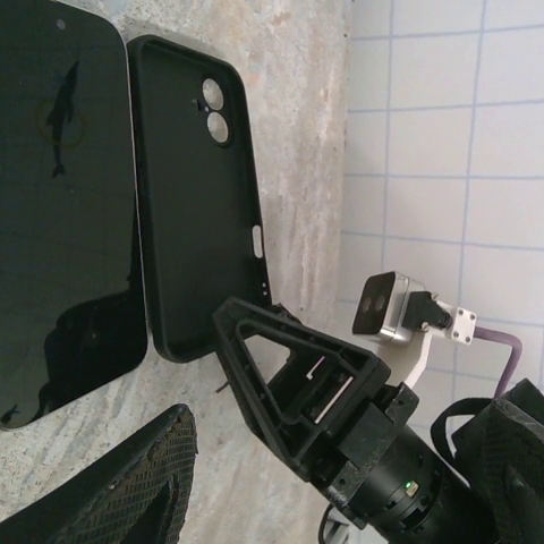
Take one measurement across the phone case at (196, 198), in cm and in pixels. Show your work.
Actual size ≈ 15.6 cm
Edges: (178, 46), (214, 350)
Size in pixels = √((214 - 178)² + (350 - 46)²) = 306 px
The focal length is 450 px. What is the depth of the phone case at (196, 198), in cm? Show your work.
Depth = focal length · actual size / size in pixels = 450 · 15.6 / 306 = 22.9 cm
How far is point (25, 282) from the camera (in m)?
0.15
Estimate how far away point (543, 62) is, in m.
0.42
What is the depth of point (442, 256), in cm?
47.9
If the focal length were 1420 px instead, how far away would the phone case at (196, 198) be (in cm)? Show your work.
Depth = focal length · actual size / size in pixels = 1420 · 15.6 / 306 = 72.4 cm
